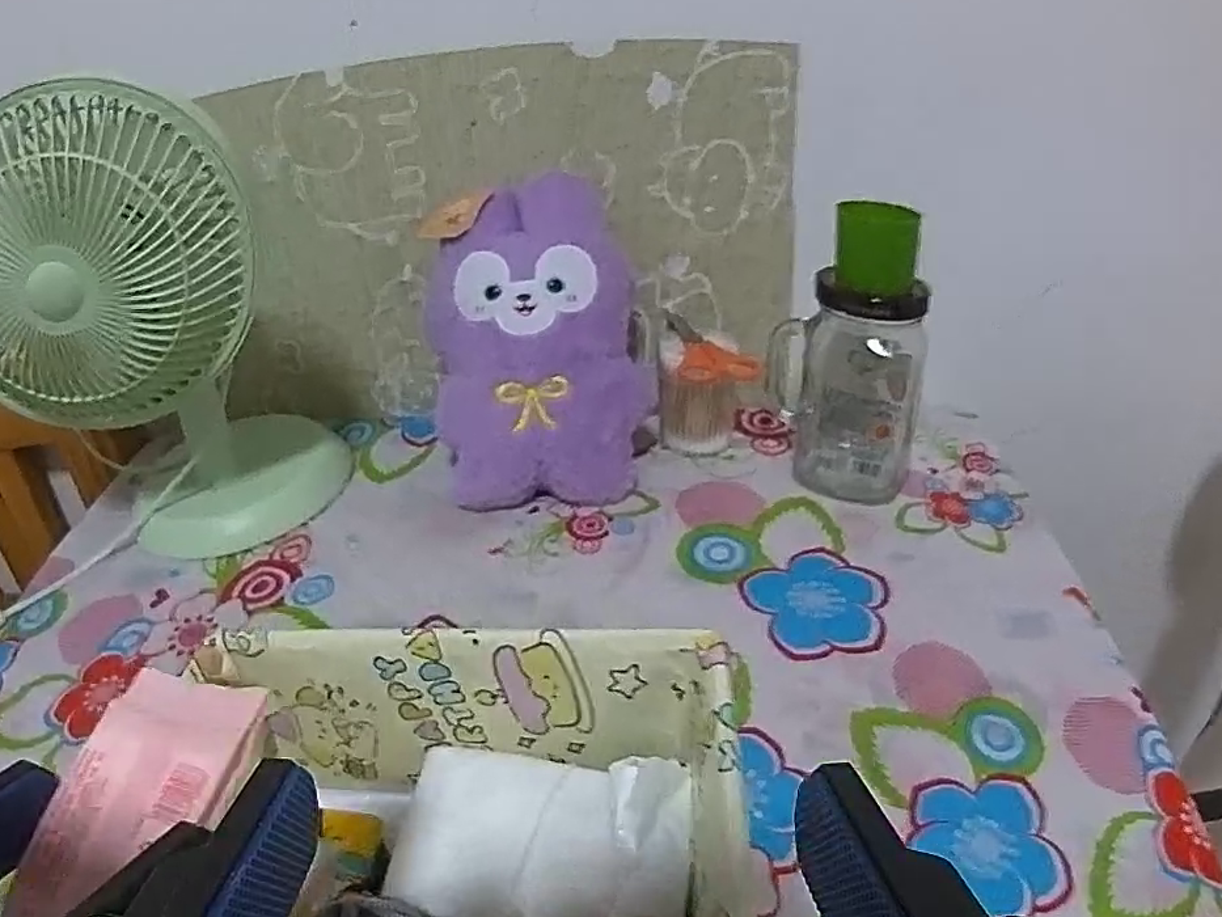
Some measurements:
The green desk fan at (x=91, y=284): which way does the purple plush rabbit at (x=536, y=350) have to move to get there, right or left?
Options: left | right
left
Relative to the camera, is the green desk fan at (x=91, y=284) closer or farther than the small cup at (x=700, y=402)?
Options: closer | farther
closer
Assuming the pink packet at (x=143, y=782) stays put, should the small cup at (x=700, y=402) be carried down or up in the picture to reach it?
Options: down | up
down
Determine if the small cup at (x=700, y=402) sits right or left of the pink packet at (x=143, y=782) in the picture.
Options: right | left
right
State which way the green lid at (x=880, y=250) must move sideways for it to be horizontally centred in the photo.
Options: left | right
left
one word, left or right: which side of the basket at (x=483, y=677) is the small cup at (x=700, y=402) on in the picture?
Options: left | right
right
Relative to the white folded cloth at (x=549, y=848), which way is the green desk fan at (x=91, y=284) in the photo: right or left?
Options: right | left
left
